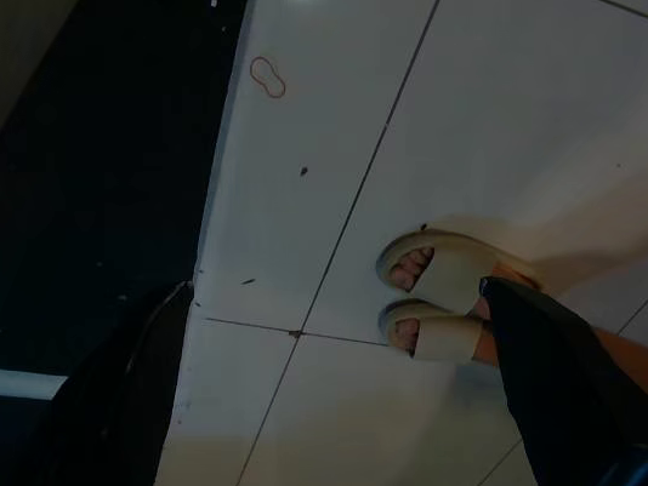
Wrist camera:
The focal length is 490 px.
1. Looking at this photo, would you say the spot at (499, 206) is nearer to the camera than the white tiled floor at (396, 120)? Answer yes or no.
No.
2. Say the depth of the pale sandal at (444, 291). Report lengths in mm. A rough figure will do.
751
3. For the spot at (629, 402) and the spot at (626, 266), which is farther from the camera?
spot at (626, 266)
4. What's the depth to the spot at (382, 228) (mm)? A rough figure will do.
692
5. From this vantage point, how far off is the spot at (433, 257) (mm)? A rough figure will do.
713
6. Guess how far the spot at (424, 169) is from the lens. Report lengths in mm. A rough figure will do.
641
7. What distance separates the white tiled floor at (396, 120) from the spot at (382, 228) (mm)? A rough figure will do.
160
